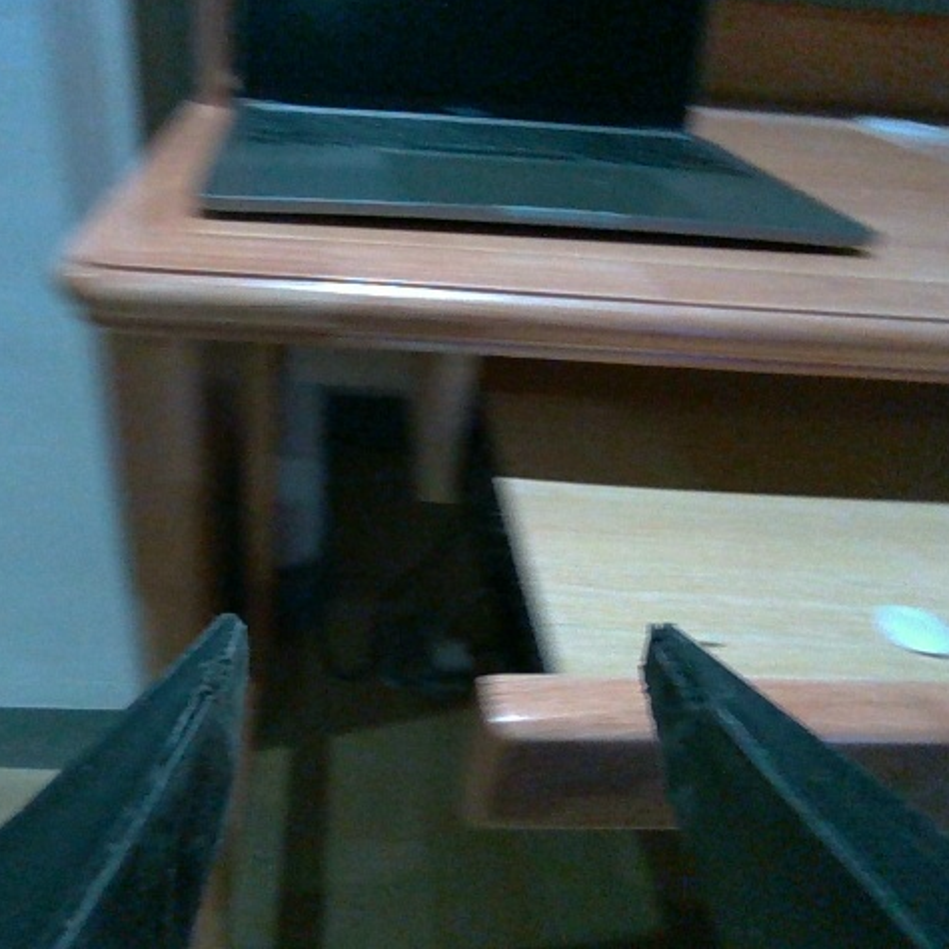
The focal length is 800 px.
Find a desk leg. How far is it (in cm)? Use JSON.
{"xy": [150, 374], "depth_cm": 30.9}
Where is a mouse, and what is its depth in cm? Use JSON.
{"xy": [910, 628], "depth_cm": 27.1}
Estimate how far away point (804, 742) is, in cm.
7.6
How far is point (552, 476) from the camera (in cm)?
32.7
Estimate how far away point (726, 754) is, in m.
0.081
